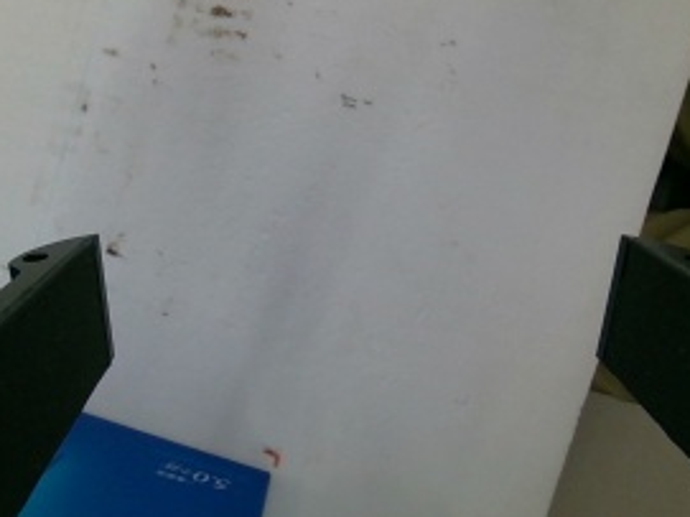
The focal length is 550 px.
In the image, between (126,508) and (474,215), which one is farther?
(474,215)

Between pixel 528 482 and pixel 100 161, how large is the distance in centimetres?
27.8

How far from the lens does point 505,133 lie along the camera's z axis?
11.34 inches

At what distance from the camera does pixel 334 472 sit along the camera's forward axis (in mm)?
290

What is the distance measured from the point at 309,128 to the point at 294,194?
3.5 centimetres

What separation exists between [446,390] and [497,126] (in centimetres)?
13.9

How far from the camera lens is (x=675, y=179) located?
53.7 centimetres

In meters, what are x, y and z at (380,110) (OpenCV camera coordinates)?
(0.018, -0.076, 0.284)

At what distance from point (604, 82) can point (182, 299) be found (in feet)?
0.800

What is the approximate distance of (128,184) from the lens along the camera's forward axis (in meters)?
0.279

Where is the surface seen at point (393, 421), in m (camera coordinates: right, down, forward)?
(0.024, 0.084, 0.291)

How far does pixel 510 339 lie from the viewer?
293 mm

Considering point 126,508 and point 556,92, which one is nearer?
point 126,508

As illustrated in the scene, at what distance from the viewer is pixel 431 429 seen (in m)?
0.292

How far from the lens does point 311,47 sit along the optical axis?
0.921ft

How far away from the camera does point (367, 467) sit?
29.1 cm

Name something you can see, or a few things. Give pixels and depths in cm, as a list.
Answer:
- blue box (136, 497): 22.7 cm
